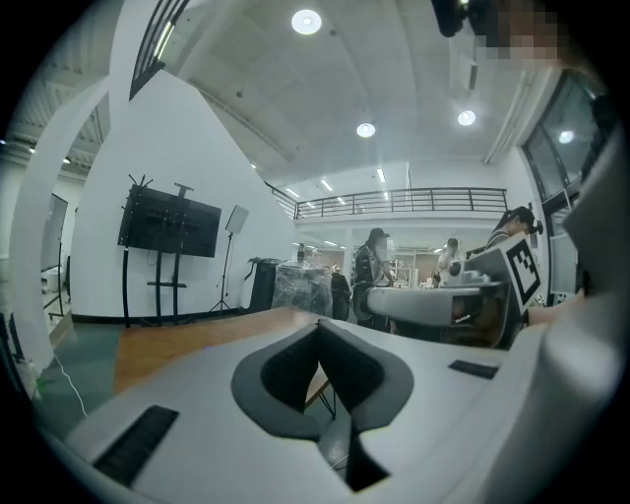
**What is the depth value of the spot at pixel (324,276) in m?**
Approximately 1.72 m.

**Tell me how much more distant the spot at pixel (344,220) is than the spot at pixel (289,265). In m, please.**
Approximately 3.10 m.

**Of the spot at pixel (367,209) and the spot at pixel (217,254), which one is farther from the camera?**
The spot at pixel (367,209).

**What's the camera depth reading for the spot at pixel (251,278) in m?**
Approximately 2.16 m.

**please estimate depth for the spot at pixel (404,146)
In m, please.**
Approximately 4.09 m.

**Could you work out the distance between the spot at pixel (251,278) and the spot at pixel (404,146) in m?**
Approximately 6.01 m.

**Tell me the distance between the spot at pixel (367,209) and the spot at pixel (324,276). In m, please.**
Approximately 4.10 m.

